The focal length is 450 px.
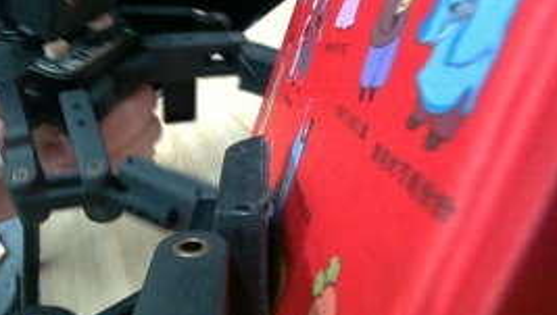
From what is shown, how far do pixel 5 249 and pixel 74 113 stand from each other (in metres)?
1.605

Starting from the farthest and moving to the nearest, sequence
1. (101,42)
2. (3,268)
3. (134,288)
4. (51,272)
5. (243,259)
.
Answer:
(3,268)
(51,272)
(134,288)
(101,42)
(243,259)

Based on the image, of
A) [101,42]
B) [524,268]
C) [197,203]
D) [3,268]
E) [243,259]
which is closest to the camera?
[524,268]

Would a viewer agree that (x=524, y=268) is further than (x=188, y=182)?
No

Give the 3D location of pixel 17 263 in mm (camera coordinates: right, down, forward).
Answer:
(-814, 332, 1387)

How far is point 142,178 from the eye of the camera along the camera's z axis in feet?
0.485

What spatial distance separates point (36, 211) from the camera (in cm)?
14.7

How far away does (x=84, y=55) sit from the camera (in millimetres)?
189

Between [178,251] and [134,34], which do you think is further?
[134,34]

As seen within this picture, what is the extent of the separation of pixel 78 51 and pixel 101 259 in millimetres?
169

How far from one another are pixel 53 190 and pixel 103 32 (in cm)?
9.1

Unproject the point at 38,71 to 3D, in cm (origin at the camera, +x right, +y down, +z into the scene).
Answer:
(-9.3, -3.3, 17.1)

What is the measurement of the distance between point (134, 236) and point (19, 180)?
17.1 centimetres

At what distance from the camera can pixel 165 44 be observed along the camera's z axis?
0.205 metres

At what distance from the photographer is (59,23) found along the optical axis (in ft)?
0.596

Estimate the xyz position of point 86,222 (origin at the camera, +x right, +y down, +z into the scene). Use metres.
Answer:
(-0.147, 0.050, 0.342)

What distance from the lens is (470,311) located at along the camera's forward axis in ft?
0.131

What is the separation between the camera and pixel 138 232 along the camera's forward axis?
0.307m

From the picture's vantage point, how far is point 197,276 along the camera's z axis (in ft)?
0.234

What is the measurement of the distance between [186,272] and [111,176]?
0.089 metres

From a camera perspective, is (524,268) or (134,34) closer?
(524,268)

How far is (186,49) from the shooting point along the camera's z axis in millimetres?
204

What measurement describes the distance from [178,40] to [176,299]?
0.166 m
